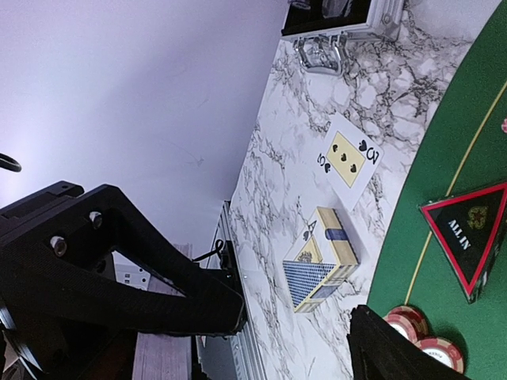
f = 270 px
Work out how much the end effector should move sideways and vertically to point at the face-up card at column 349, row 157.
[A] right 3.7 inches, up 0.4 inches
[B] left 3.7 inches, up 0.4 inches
A
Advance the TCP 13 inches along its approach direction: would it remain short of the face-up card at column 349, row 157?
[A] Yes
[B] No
B
